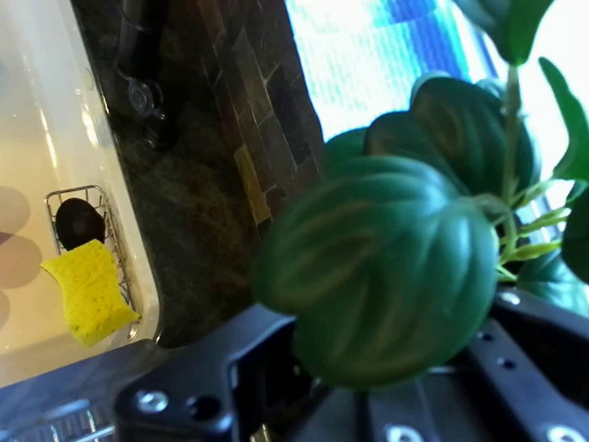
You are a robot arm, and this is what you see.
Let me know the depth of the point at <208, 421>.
around 8.6 cm
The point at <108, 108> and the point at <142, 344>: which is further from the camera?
the point at <108, 108>
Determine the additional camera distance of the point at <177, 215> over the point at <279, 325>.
around 45.4 cm
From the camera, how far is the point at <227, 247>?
around 57.6 cm
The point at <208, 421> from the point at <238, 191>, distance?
around 52.4 cm
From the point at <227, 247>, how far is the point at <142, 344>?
around 15.7 cm
